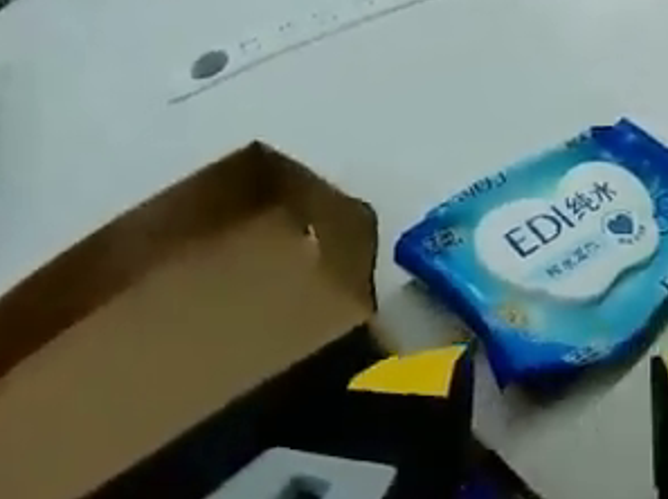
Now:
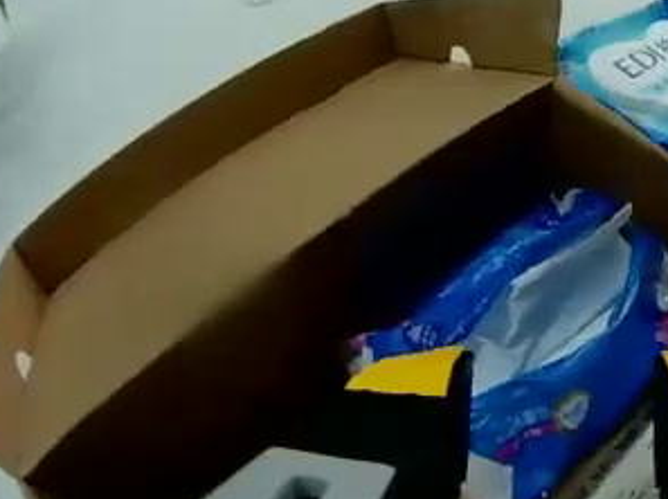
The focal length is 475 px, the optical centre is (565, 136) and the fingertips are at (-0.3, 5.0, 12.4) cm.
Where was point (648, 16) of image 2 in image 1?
[568, 159]
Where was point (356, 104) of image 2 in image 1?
[231, 263]
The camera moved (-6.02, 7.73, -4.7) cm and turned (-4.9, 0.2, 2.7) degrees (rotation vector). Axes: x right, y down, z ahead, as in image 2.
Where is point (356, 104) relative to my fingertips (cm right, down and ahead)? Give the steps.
In image 1: (231, 263)
Lens distortion: too large to triangulate
Depth ~ 23.8 cm
Right of the camera ~ -11.3 cm
Down from the camera ~ -1.8 cm
Offset = (right, down, depth) - fingertips = (-11.3, -1.8, 23.8) - (-0.3, 5.0, 12.4) = (-11.0, -6.8, 11.4) cm
Is that point where the fingertips would close? no
